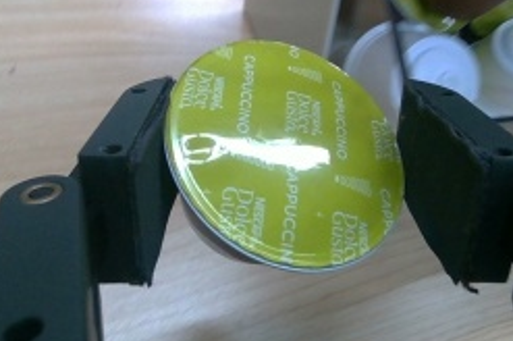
Input: How wide is the green foil-lidded coffee capsule, for grasping purposes?
Output: 4.7 cm.
Input: What's the depth to the green foil-lidded coffee capsule?
Output: 8.2 cm.
